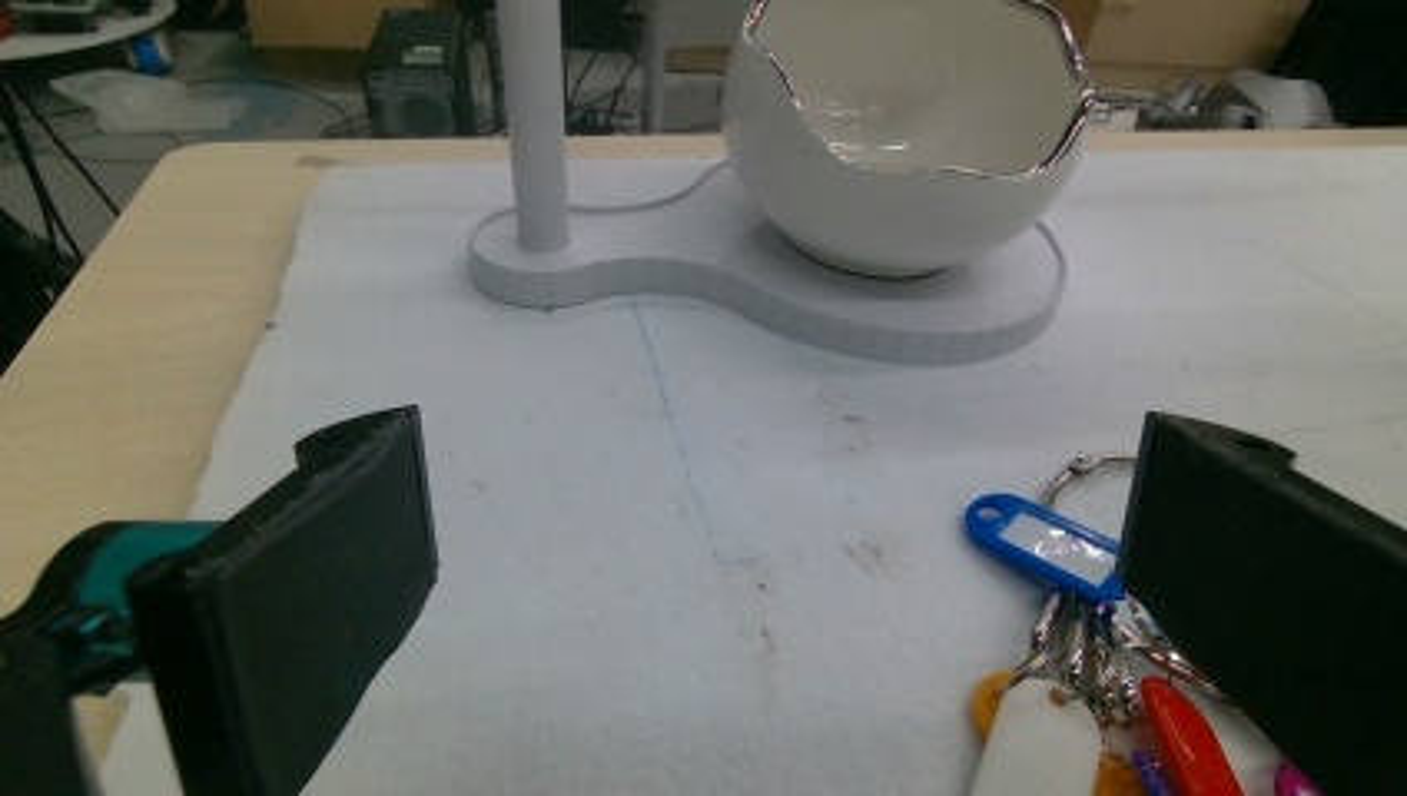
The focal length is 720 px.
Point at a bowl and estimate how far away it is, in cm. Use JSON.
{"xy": [907, 104], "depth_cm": 31.5}
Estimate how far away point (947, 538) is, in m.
0.21
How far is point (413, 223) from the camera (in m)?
0.32
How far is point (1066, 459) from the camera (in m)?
0.24
